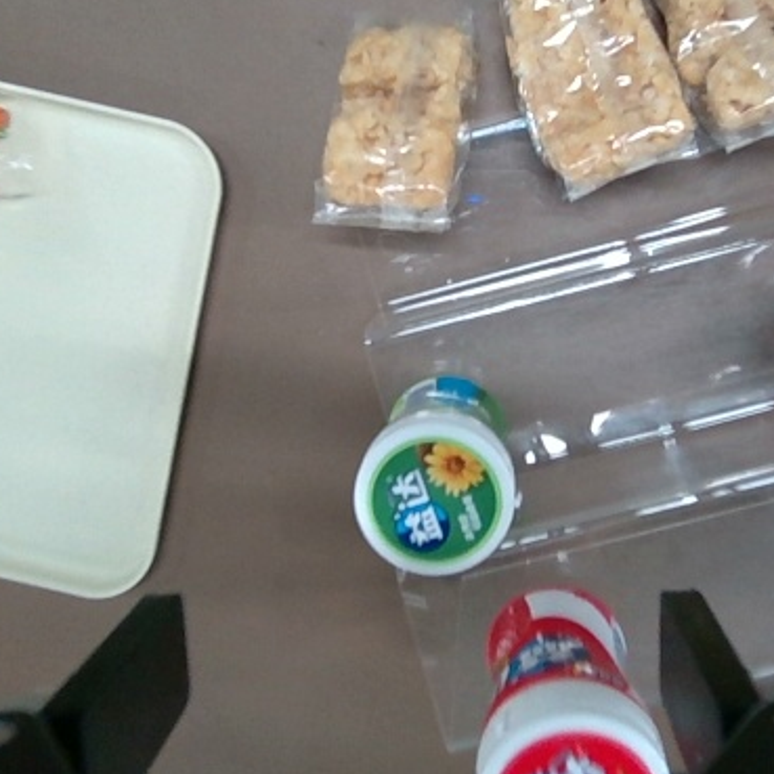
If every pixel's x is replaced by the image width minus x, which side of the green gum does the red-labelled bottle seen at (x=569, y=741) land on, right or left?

Left.

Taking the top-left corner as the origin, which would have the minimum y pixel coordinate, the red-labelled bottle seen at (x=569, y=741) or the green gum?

The green gum.

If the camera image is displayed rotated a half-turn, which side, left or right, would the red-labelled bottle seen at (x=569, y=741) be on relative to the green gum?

Left.

